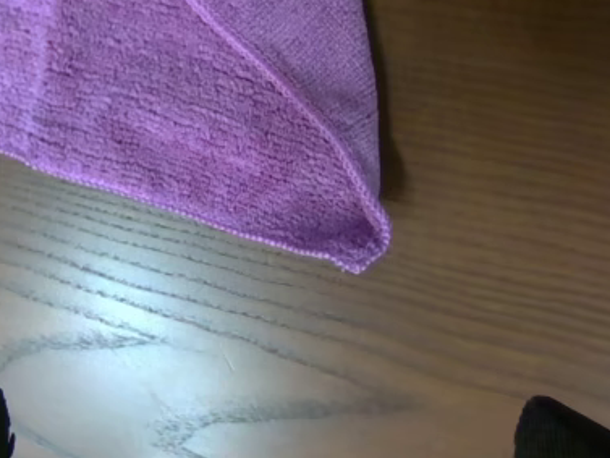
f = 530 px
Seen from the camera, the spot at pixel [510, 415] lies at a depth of 22.0 cm.
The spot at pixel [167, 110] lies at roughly 19.3 cm from the camera.
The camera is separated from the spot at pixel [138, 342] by 22.1 cm.
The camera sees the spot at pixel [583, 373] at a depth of 21.5 cm.
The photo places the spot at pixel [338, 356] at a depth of 21.8 cm.
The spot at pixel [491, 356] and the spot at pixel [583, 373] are 3.6 cm apart.
